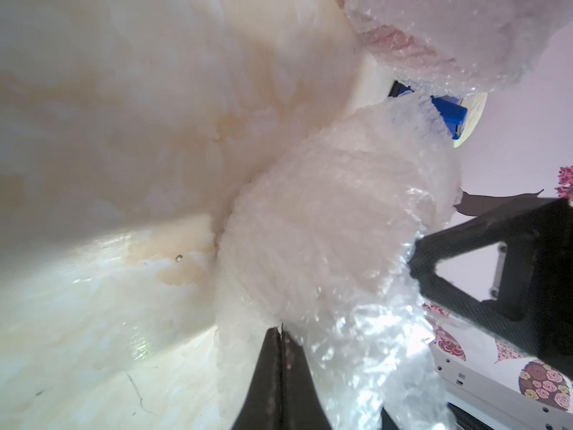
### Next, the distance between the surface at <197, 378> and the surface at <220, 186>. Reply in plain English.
I get 13.3cm.

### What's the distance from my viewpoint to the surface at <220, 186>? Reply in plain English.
Roughly 11.8cm from the viewpoint.

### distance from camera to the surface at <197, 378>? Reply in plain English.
Close to 16.7cm.

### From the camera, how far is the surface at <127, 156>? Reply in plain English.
Roughly 8.0cm from the viewpoint.

